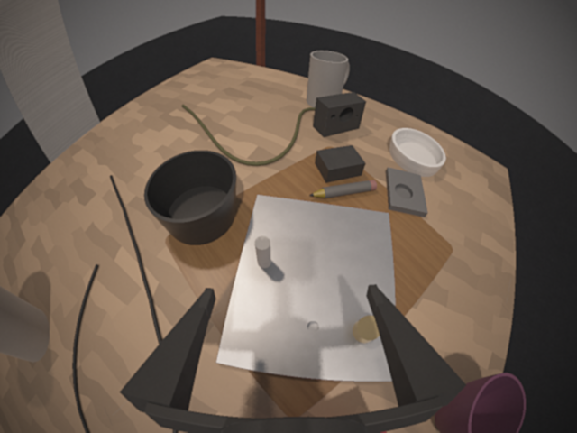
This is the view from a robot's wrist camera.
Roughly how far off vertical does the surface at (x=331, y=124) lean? approx. 0 deg
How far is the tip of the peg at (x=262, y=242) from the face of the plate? approx. 4.2 cm
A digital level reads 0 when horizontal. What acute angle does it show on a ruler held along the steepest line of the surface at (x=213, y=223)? approx. 82 deg
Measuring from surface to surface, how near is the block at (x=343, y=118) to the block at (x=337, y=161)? approx. 5.8 cm
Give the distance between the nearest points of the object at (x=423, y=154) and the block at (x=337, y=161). approx. 7.5 cm
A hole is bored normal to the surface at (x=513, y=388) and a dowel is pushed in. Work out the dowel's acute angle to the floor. approx. 2 deg
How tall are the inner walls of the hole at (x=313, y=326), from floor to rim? approx. 0.5 cm
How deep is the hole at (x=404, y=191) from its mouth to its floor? approx. 0.7 cm
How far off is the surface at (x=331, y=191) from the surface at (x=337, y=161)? approx. 4.7 cm
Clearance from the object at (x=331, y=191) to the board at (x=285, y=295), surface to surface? approx. 1.0 cm
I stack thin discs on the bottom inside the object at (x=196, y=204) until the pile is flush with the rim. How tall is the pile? approx. 5.5 cm
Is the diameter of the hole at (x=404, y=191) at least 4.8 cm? no
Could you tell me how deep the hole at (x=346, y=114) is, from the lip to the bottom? approx. 1.9 cm
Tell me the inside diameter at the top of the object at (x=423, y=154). approx. 9.2 cm
